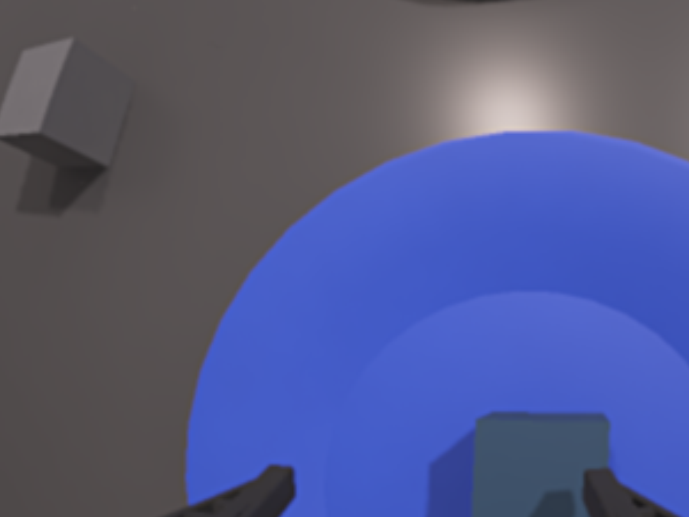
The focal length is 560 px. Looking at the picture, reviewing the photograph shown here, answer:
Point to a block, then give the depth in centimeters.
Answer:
(536, 479), 13.5 centimeters

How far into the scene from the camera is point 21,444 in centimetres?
27.6

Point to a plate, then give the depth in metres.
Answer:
(547, 327), 0.176 metres

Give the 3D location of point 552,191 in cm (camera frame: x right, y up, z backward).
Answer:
(6.9, 2.2, -17.5)

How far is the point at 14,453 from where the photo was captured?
0.28 metres

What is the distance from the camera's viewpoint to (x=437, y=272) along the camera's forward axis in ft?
0.63

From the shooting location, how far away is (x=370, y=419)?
194 mm

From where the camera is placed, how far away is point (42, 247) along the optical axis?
0.30 meters

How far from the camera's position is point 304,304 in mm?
204

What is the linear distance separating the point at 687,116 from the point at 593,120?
0.04 meters

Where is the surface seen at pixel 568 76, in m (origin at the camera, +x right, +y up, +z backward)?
(0.085, 0.071, -0.195)

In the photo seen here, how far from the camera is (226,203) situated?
0.803 feet

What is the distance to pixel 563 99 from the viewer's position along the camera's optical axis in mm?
194
